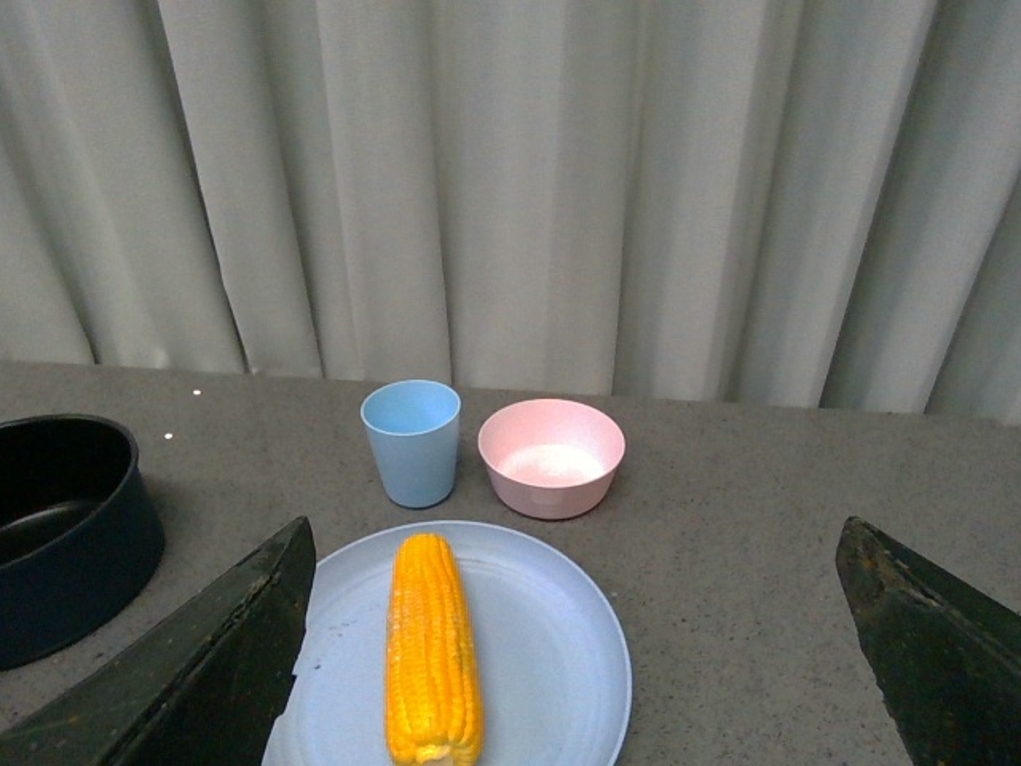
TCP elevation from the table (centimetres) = 27.6
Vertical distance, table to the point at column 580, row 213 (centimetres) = 18.9
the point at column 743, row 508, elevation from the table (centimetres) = 0.0
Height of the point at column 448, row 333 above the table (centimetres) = 5.6
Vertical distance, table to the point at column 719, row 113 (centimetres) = 27.2
